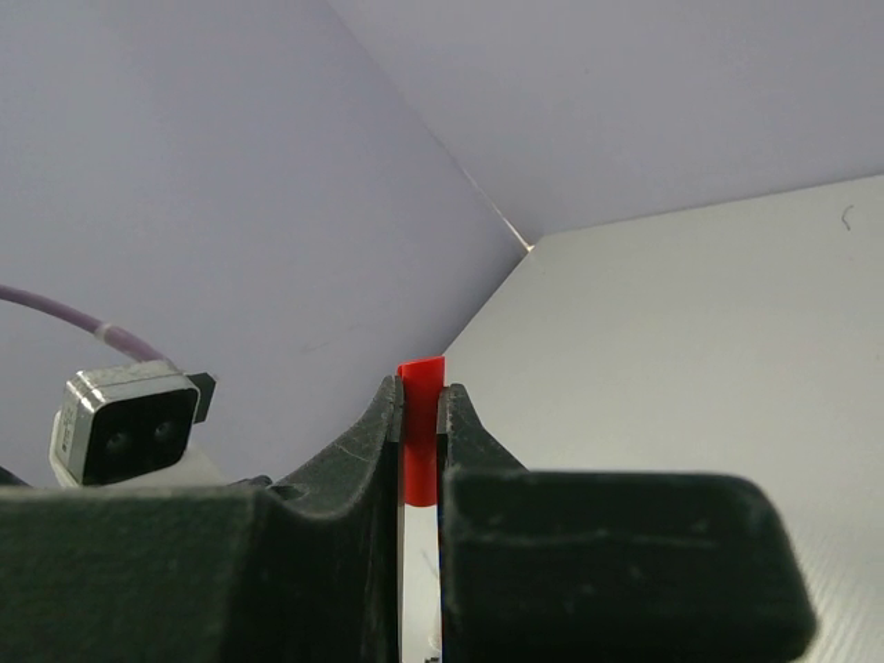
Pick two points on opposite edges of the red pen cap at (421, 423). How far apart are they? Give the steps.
Real span ≈ 3.8 cm
Edges: (421, 359), (421, 506)
Apparent span = 506 − 359 = 147 px
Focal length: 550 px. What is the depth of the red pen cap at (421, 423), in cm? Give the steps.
Distance from the camera = focal length × real span / apparent span = 550 × 3.8 / 147 = 14.2 cm
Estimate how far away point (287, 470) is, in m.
0.779
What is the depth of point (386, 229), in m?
0.839
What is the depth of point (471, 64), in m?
0.708
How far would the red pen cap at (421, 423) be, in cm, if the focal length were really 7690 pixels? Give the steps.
Distance from the camera = focal length × real span / apparent span = 7690 × 3.8 / 147 = 198.8 cm
